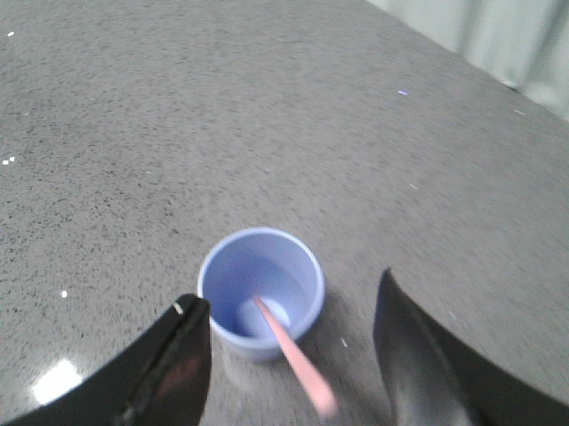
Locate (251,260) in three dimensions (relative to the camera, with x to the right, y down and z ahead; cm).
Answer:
(-2.2, 4.1, 31.4)

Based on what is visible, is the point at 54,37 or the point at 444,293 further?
the point at 54,37

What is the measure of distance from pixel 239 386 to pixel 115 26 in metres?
0.447

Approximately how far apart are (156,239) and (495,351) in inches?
12.06

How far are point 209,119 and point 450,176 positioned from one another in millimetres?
261

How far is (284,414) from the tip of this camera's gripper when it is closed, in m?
0.251

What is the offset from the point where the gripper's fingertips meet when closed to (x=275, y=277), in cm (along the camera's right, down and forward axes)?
(-0.8, 2.6, 22.4)

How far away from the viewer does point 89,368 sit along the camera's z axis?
34.1 centimetres

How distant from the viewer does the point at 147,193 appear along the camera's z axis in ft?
1.388

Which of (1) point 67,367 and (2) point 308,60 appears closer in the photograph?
(1) point 67,367

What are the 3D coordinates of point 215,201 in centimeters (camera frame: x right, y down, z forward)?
(-6.4, -0.1, 42.3)

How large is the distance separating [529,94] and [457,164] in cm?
14.4

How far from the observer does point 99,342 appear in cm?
35.1

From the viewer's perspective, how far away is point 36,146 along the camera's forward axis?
0.444 m

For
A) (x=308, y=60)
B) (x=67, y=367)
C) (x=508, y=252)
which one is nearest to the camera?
(x=67, y=367)

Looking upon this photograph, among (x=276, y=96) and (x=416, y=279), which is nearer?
(x=416, y=279)

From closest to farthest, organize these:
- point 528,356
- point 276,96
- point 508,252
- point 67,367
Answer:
point 67,367
point 528,356
point 508,252
point 276,96

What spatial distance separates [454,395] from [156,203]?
38.1 centimetres

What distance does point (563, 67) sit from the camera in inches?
18.31

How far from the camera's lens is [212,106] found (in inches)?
19.09

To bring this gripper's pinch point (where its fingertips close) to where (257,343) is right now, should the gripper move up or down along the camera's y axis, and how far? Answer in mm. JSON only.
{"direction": "down", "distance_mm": 50}

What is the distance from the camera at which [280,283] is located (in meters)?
0.346

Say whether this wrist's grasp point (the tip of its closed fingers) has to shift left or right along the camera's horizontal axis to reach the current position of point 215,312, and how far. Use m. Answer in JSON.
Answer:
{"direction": "left", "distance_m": 0.048}

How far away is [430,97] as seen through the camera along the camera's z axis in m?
0.510

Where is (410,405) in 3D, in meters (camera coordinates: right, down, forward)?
(0.026, 0.041, 0.089)

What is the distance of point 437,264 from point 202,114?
0.286 m

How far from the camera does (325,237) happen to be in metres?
0.410
